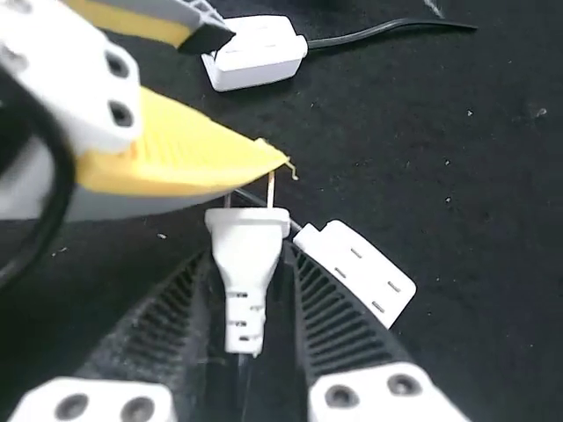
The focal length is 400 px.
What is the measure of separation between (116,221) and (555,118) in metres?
0.271

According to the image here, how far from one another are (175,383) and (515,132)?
0.823ft

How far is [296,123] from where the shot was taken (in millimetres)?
217

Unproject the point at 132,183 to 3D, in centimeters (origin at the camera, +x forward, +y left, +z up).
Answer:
(7.6, 2.8, 0.4)

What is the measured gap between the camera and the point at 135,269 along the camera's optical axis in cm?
17.7

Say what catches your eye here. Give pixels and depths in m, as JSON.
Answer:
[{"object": "white two-prong plug", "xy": [246, 255], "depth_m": 0.118}, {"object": "white outlet socket", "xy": [356, 272], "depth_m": 0.178}]

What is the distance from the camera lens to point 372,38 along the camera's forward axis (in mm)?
246

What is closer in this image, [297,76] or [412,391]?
[412,391]

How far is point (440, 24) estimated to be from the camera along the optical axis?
260 millimetres

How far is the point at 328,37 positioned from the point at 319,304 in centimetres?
18.8

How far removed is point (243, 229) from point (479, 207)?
0.529ft

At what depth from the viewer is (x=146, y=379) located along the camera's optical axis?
0.078 m

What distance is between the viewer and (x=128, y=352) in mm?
84

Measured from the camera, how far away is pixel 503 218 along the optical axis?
225 mm

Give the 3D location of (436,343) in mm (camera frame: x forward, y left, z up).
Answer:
(194, -78, -67)

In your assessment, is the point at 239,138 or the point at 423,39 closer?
the point at 239,138

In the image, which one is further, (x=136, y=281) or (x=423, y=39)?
(x=423, y=39)

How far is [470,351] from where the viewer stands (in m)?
0.197
